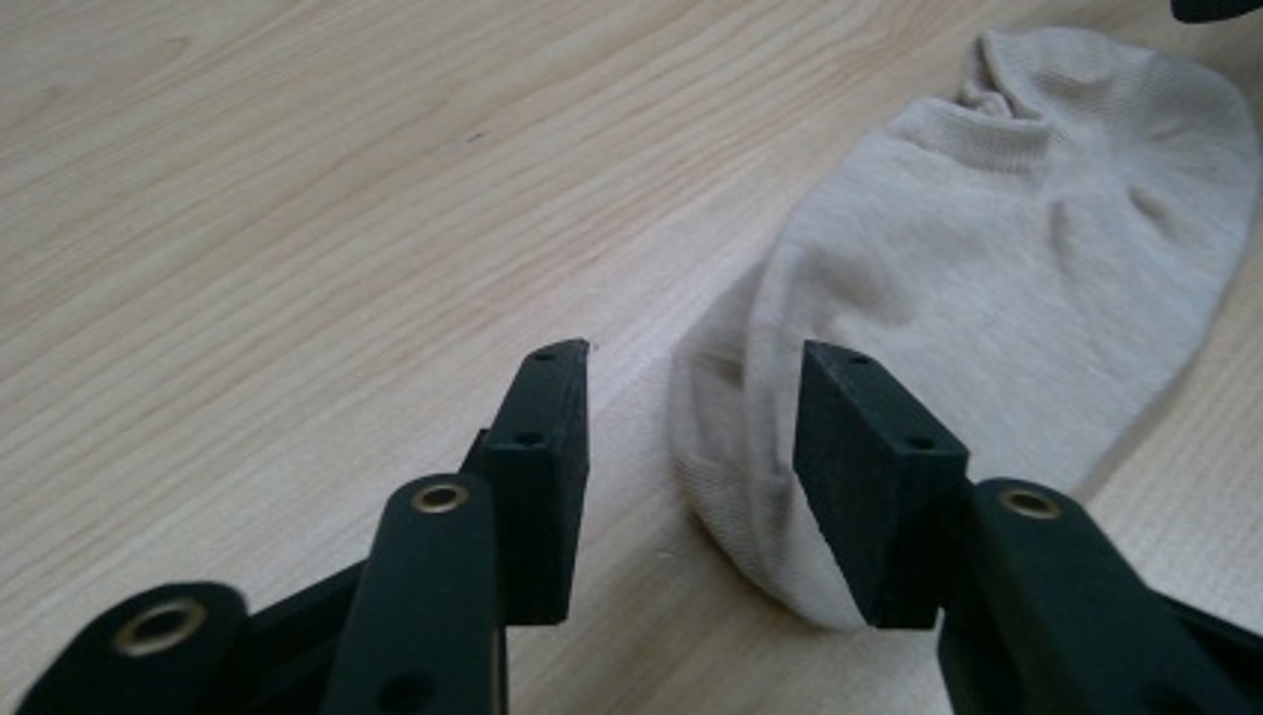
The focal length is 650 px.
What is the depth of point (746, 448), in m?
0.12
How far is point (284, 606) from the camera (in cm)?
6.2
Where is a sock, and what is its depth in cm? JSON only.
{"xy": [1011, 248], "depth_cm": 16.4}
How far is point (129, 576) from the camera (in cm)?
13.0
